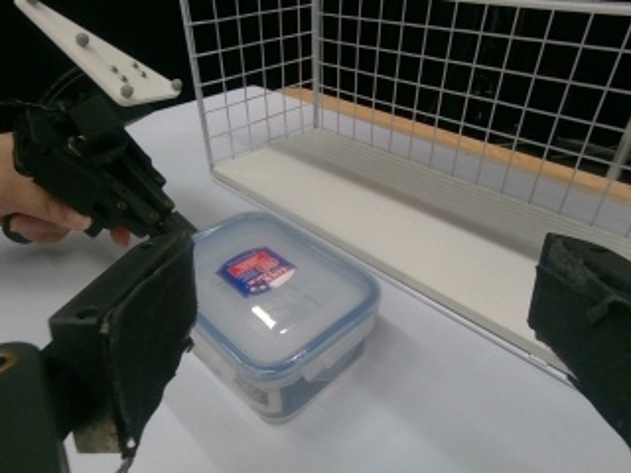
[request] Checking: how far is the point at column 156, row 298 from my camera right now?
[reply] 0.077 metres
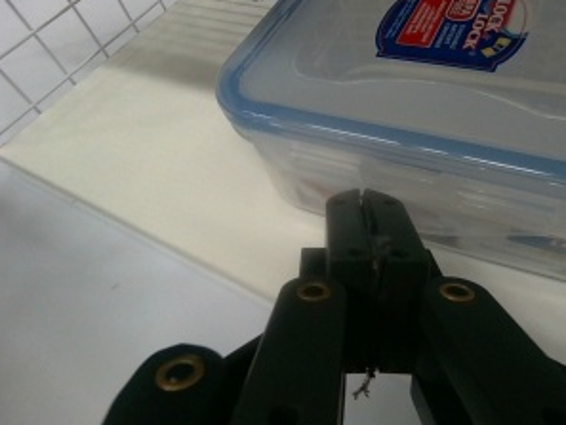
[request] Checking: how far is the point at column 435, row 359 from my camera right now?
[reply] 0.069 metres
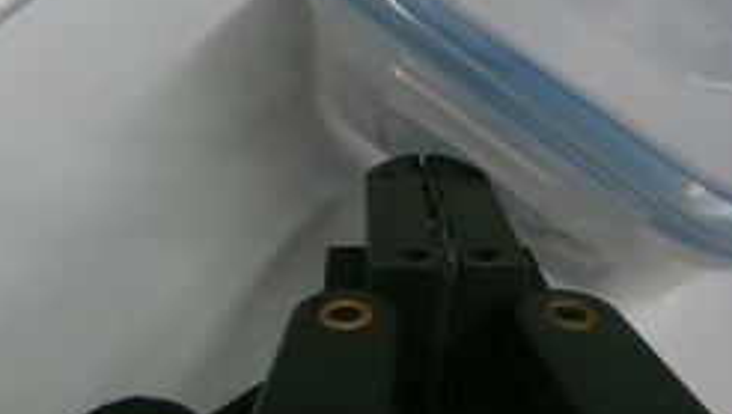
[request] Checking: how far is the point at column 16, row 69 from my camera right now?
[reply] 0.134 metres
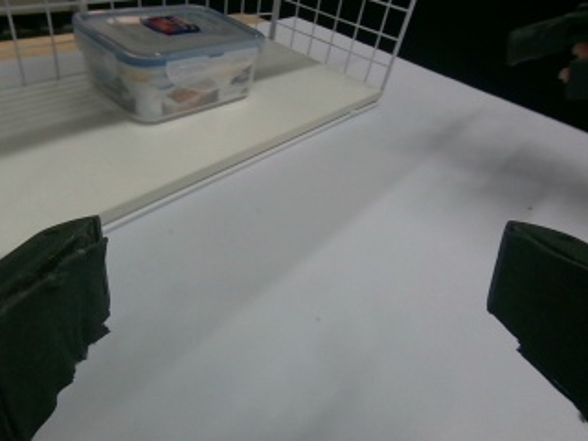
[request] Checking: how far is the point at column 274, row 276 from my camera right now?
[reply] 0.214 metres
